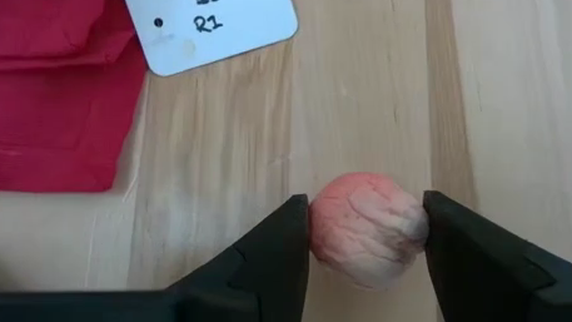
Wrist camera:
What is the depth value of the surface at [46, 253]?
about 12.9 centimeters
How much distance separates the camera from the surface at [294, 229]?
about 8.4 centimeters
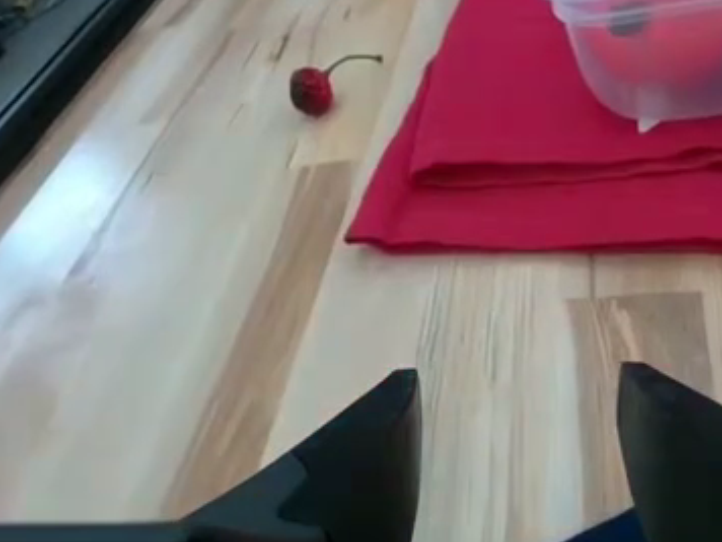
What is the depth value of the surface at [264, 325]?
about 24.4 centimeters
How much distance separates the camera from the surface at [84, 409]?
about 25.1 centimeters
